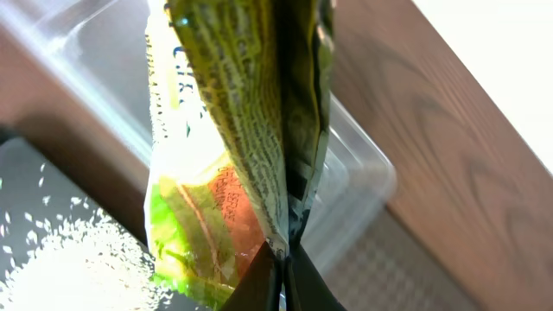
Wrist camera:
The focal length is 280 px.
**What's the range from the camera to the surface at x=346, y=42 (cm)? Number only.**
35.1

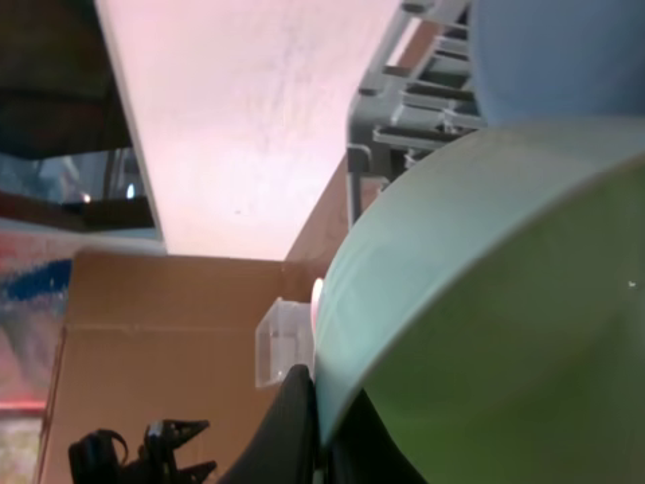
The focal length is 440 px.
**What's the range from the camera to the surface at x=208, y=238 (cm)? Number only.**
118.8

